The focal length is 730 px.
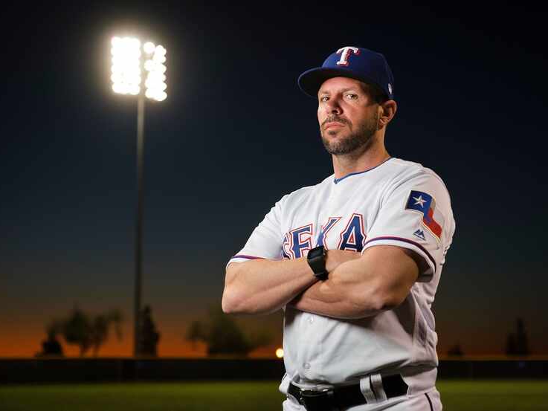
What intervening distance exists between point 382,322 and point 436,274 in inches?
13.4

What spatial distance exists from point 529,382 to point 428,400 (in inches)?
880

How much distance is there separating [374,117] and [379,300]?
0.93 metres

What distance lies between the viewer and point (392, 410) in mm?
2617

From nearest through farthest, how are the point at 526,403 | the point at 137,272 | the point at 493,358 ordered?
the point at 526,403
the point at 137,272
the point at 493,358

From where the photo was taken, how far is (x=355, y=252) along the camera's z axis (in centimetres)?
288

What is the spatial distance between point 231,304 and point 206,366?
16880mm

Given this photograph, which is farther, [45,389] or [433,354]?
[45,389]

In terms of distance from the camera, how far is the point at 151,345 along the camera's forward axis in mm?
57806

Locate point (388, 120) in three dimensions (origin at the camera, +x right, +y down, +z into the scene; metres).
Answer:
(0.53, -0.39, 3.36)

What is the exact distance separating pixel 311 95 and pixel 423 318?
1.34 metres

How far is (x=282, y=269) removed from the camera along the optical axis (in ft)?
9.75

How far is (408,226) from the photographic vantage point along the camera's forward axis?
108 inches

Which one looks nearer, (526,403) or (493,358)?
(526,403)

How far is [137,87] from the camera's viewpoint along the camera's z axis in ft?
62.4

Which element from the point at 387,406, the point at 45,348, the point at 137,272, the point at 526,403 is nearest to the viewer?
the point at 387,406

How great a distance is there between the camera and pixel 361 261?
2.75 m

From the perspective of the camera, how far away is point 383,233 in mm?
2762

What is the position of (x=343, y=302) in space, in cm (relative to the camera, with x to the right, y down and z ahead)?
(26, 36, 271)

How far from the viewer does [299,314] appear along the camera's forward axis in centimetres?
294

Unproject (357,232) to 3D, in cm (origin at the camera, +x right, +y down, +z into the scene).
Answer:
(34, 11, 294)

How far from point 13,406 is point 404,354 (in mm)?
10055

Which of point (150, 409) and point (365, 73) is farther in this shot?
point (150, 409)
